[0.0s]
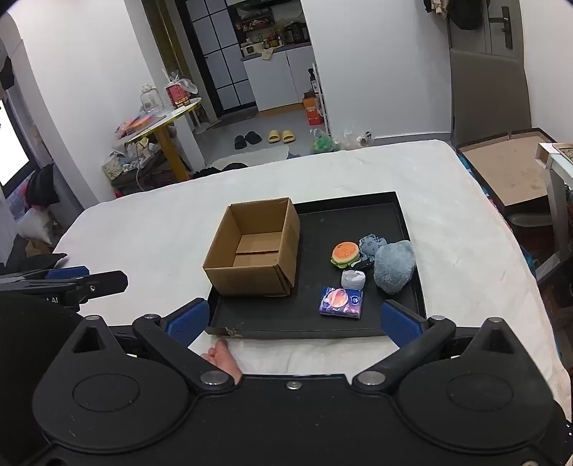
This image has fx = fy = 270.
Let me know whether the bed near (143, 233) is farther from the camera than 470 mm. Yep.
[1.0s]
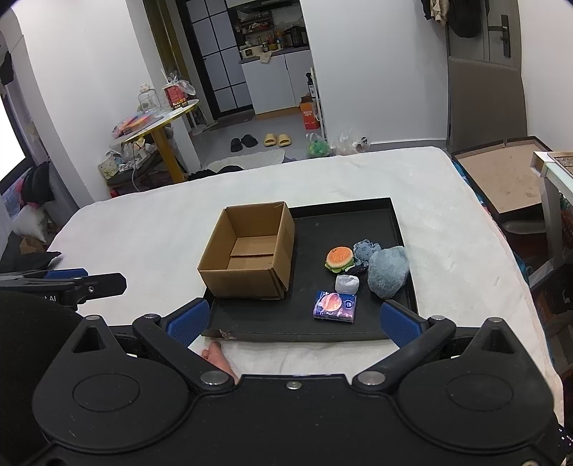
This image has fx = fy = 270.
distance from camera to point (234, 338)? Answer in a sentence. Relative to the camera, point (234, 338) sits at a depth of 458 mm.
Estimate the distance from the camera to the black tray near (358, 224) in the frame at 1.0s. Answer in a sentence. The distance between the camera and the black tray near (358, 224) in the frame at 1.0s comes out to 601 mm.
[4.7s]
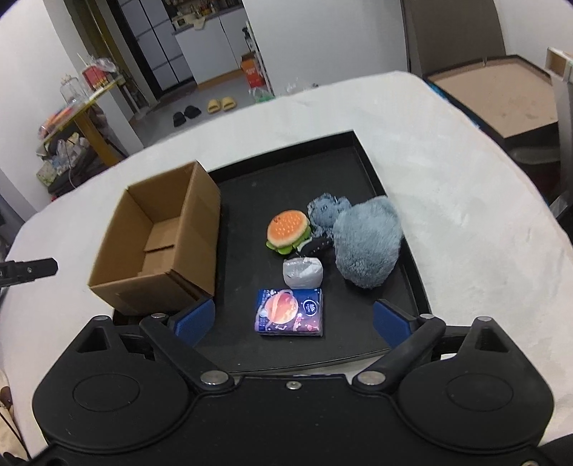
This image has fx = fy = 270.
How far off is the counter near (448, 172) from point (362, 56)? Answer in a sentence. The segment joining point (362, 56) and the counter near (448, 172) has a length of 1374 mm.
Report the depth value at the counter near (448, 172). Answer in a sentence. Relative to the camera, the counter near (448, 172) sits at a depth of 343 mm.
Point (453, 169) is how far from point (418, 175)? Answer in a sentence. Point (418, 175) and point (453, 169) are 61 mm apart.
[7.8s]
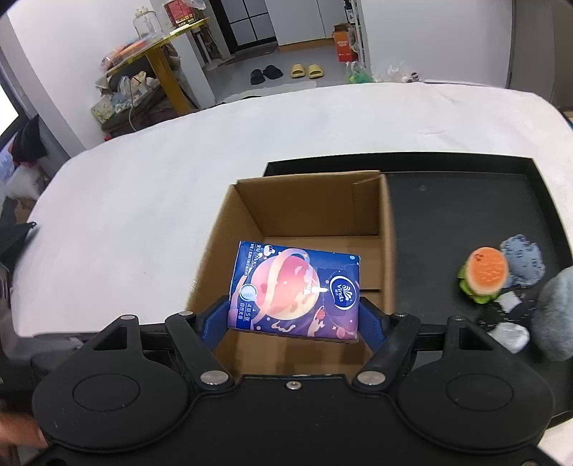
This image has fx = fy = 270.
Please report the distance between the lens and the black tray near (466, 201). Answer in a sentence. From the viewpoint of this photo, the black tray near (466, 201) is 285 mm away.
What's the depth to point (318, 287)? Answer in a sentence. The camera is separated from point (318, 287) by 132 mm.
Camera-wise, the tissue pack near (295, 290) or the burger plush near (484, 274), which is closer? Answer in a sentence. Of the tissue pack near (295, 290) and the burger plush near (484, 274), the lower depth value goes to the tissue pack.
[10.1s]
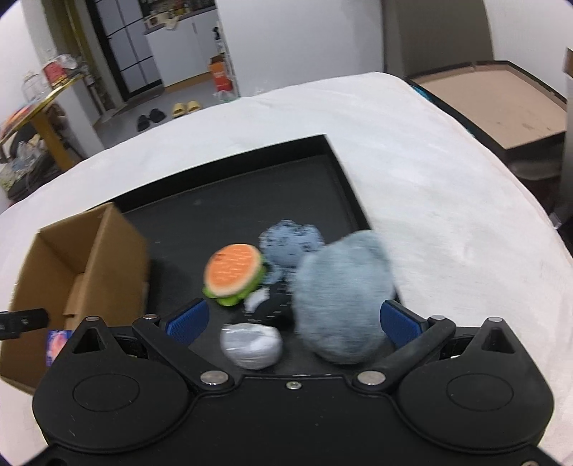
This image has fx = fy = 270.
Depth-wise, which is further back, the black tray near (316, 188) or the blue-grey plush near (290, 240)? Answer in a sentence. For the black tray near (316, 188) versus the blue-grey plush near (290, 240), the deeper object is the black tray.
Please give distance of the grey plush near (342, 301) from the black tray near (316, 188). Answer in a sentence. The vector from the grey plush near (342, 301) to the black tray near (316, 188) has a length of 186 mm.
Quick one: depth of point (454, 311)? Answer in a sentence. Point (454, 311) sits 197 mm from the camera.
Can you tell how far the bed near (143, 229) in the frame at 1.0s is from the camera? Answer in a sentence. The depth of the bed near (143, 229) in the frame at 1.0s is 823 mm.
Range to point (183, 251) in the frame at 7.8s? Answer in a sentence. Measured from the camera, point (183, 251) in the frame at 7.8s is 363 mm away.
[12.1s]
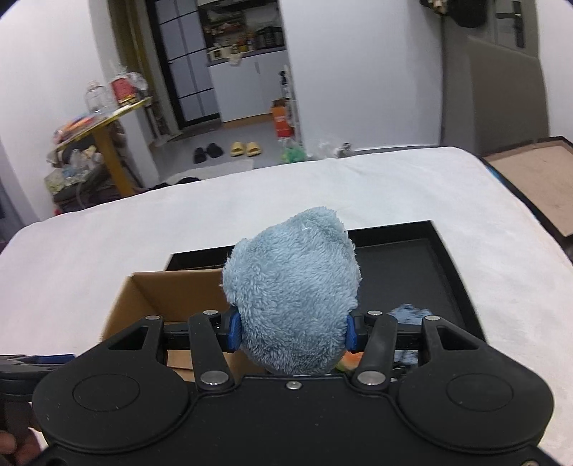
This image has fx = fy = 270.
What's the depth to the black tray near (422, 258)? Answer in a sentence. From the lens, the black tray near (422, 258) is about 338 mm away.
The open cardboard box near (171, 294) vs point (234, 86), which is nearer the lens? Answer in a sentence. Weighing the open cardboard box near (171, 294) against point (234, 86) for camera distance, the nearer is the open cardboard box near (171, 294).
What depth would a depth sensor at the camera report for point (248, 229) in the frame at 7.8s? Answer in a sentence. Point (248, 229) in the frame at 7.8s has a depth from the camera of 279 mm.
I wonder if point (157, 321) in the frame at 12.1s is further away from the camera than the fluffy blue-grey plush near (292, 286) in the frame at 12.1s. Nope.
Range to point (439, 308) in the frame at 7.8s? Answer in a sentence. Point (439, 308) in the frame at 7.8s lies at roughly 229 mm from the camera.
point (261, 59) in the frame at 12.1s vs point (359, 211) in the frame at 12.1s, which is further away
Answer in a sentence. From the camera's viewpoint, the farther of point (261, 59) in the frame at 12.1s and point (359, 211) in the frame at 12.1s is point (261, 59) in the frame at 12.1s.
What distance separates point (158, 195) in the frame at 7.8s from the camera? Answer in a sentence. From where the picture was taken, point (158, 195) in the frame at 7.8s is about 468 mm away.
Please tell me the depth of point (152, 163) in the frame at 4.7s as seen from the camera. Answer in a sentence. The camera is separated from point (152, 163) in the frame at 4.7s by 642 mm.
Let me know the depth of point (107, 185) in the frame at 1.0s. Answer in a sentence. Measured from the camera, point (107, 185) in the frame at 1.0s is 1521 mm away.
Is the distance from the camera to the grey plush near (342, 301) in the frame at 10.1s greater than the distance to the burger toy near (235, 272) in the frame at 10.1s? Nope.
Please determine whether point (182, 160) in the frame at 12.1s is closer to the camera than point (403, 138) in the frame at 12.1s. Nope.
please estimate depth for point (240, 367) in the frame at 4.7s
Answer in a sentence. Point (240, 367) in the frame at 4.7s lies at roughly 262 mm from the camera.
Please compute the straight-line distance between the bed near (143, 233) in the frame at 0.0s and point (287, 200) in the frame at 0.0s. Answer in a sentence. The distance from the bed near (143, 233) in the frame at 0.0s to point (287, 200) in the frame at 0.0s is 564 mm.
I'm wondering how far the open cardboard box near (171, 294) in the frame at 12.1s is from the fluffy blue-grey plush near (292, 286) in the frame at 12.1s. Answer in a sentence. In the real scene, the fluffy blue-grey plush near (292, 286) in the frame at 12.1s and the open cardboard box near (171, 294) in the frame at 12.1s are separated by 213 mm, point to point.
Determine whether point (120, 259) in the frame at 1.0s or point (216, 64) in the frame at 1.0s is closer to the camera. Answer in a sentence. Looking at point (120, 259) in the frame at 1.0s and point (216, 64) in the frame at 1.0s, what sits nearer the lens is point (120, 259) in the frame at 1.0s.
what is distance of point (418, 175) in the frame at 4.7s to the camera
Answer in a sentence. Point (418, 175) in the frame at 4.7s has a depth from the camera of 357 mm.
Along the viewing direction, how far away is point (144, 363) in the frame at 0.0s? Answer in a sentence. The z-distance from the camera to point (144, 363) in the frame at 0.0s is 60 mm.
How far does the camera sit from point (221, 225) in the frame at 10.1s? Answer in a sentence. Point (221, 225) in the frame at 10.1s has a depth from the camera of 302 mm.
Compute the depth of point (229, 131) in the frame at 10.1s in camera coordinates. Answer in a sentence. The range from the camera to point (229, 131) in the frame at 10.1s is 467 mm.
